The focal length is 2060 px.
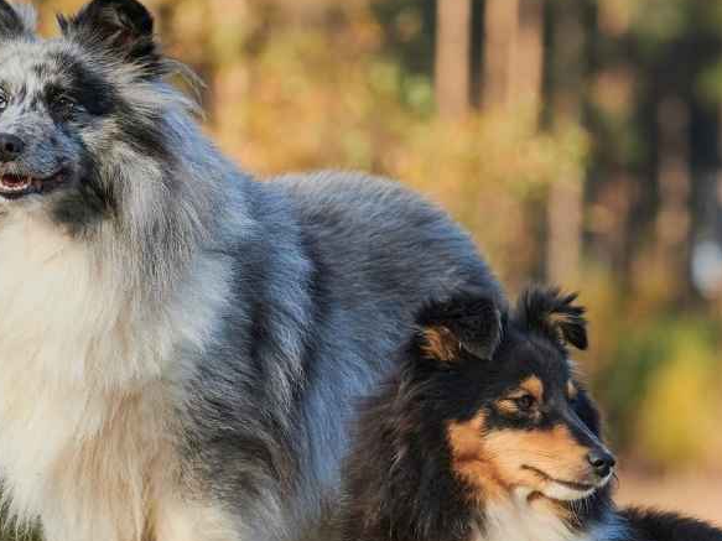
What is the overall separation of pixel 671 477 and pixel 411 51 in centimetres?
1672

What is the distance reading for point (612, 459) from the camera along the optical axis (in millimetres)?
5307

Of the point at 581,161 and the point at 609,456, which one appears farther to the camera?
the point at 581,161

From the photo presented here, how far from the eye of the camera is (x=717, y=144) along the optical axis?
55783 millimetres

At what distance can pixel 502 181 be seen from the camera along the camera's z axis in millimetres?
20010

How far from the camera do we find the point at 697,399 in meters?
35.5

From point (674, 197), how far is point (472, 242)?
43081 millimetres

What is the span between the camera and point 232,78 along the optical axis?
16286 millimetres

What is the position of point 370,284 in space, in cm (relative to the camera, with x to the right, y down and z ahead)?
(3, 4, 675)

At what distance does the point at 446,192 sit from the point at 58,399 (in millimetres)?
12825

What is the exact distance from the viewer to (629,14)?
4506 cm

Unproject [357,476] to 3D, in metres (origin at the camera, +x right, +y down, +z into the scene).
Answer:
(-0.01, 0.57, 5.75)

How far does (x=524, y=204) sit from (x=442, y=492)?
2193 centimetres

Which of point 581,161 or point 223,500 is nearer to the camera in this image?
point 223,500

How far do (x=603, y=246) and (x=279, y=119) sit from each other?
1386 inches

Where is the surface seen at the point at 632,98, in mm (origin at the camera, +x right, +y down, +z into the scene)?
(6543, -4154, 49658)

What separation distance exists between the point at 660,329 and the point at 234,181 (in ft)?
103

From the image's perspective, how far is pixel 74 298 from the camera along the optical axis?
575 cm

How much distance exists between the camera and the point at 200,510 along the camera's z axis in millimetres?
5759

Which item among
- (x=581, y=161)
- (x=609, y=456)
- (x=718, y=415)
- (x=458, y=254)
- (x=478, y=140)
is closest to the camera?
(x=609, y=456)

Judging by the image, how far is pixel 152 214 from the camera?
19.0ft

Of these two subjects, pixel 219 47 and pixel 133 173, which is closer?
pixel 133 173

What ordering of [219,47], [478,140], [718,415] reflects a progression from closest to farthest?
[219,47], [478,140], [718,415]
